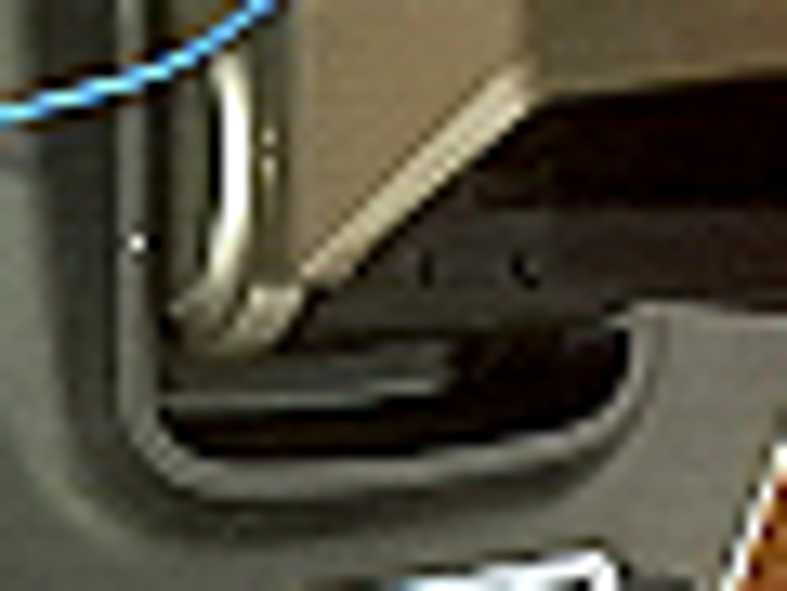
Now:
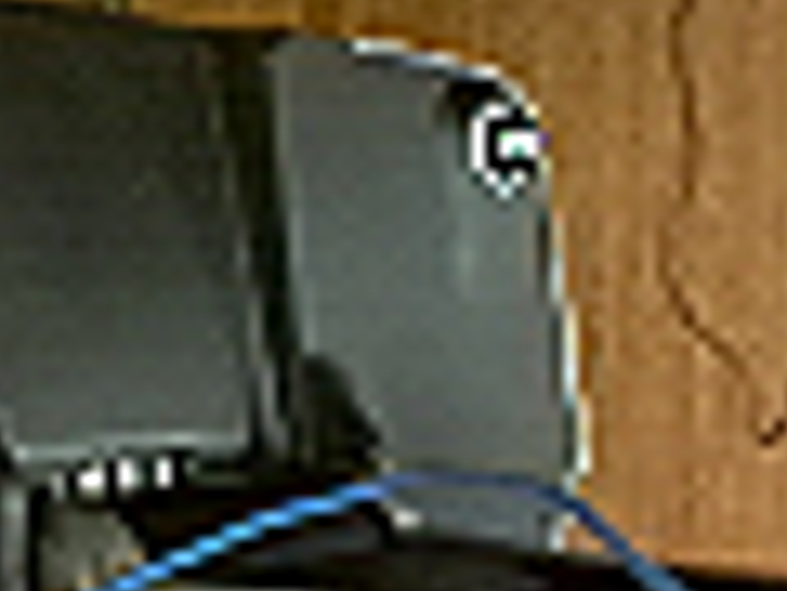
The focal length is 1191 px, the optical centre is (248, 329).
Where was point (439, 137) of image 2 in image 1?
out of view
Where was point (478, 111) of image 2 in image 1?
out of view
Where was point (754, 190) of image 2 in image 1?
out of view
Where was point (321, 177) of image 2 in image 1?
out of view
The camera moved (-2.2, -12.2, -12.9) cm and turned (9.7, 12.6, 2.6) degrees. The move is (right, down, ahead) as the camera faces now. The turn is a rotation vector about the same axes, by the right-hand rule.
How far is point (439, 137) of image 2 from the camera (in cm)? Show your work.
Match in image 1: out of view, so can't triangulate
Depth: about 72.2 cm
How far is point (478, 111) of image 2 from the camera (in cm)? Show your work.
Match in image 1: out of view, so can't triangulate
Depth: about 73.6 cm
